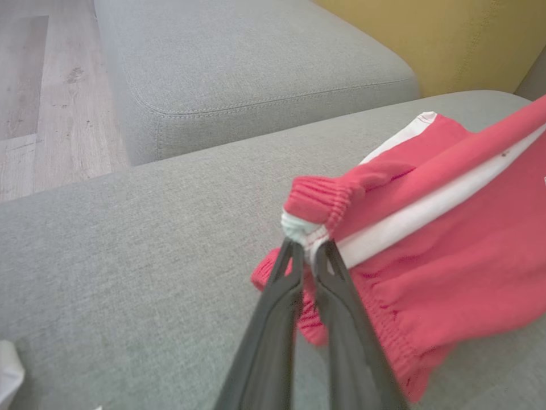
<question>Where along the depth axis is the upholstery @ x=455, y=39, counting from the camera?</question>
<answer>0.514 meters, roughly.</answer>
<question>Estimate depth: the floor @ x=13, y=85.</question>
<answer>I'd estimate 1.097 meters.</answer>
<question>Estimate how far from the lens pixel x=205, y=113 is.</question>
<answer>Maybe 0.405 meters.</answer>
